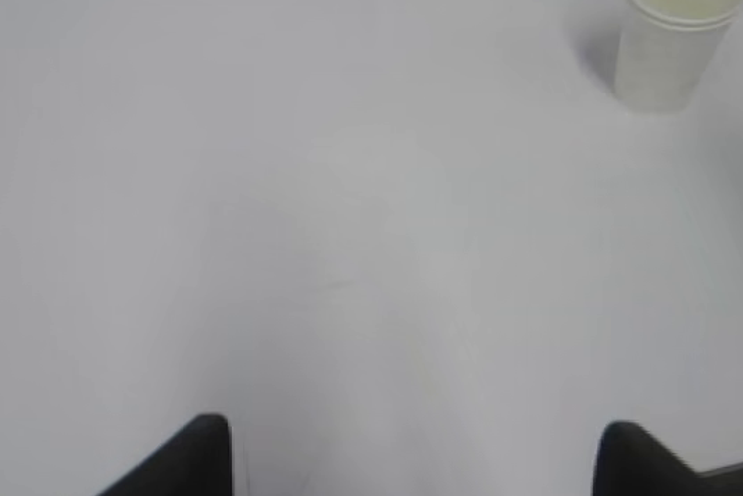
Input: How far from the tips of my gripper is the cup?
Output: 38.6 centimetres
